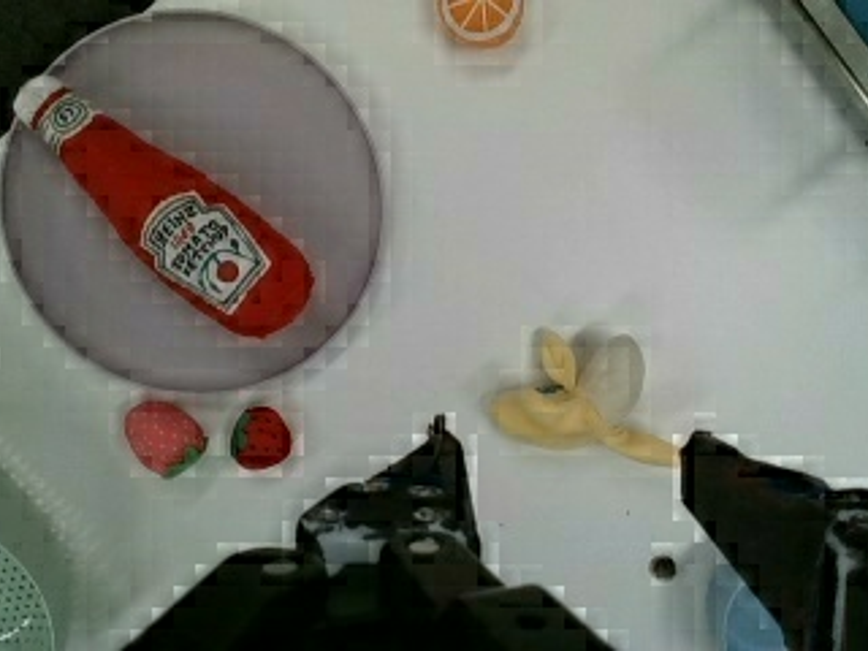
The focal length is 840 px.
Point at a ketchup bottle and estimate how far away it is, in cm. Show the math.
Location: (215, 250)
Edge pixels: (17, 98), (296, 314)
Apparent span = sqrt((296 - 17)**2 + (314 - 98)**2) = 353 px
Physical span ~ 22.2 cm
Distance from the camera = focal length * physical span / apparent span = 840 * 22.2 / 353 = 52.8 cm
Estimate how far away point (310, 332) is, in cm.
55.9
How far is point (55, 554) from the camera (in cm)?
55.3
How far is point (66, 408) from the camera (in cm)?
55.5
